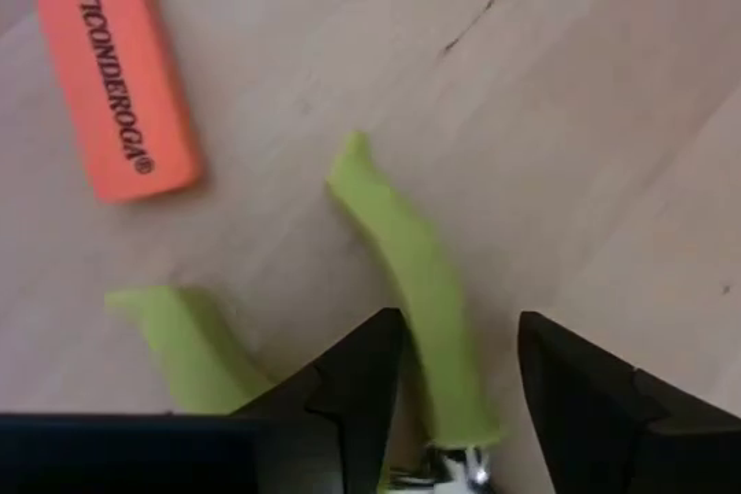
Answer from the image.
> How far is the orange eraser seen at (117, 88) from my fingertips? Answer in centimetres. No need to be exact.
Looks like 9 cm.
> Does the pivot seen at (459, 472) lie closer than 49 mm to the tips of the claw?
Yes.
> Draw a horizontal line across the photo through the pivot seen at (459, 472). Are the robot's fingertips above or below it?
The robot's fingertips appear above the pivot seen at (459, 472) in the photo.
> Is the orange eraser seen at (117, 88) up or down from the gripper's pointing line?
The gripper should go up.
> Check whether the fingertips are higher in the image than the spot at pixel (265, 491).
Yes.
